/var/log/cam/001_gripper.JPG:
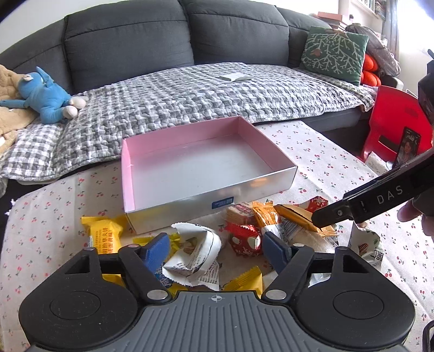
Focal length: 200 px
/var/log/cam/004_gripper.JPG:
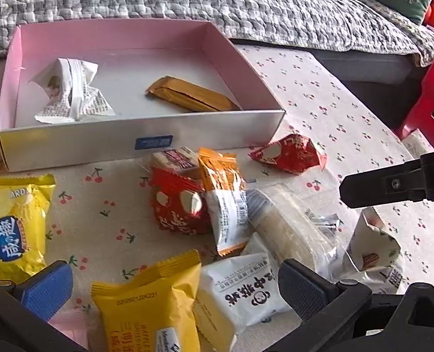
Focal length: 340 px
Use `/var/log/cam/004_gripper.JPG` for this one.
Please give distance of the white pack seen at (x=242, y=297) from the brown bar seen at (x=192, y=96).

212 mm

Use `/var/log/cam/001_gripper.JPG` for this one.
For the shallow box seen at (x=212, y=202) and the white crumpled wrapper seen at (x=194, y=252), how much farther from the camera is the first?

72 mm

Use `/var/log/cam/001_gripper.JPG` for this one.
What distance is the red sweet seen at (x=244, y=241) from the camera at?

210 mm

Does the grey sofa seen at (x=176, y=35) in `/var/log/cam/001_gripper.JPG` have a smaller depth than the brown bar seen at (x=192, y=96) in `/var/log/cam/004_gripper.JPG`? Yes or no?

no

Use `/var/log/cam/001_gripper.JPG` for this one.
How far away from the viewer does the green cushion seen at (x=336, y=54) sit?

792 mm

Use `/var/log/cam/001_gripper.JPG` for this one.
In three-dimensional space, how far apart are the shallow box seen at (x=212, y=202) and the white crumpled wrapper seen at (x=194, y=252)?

87 mm

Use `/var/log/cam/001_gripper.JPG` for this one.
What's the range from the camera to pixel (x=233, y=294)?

62 mm

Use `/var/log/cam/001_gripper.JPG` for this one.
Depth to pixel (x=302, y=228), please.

224 mm

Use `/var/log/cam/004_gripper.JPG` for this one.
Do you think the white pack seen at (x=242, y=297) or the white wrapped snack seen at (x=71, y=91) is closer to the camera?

the white pack

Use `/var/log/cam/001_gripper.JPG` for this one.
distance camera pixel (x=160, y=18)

648 mm

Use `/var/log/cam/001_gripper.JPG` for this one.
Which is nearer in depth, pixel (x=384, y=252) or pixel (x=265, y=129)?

pixel (x=384, y=252)

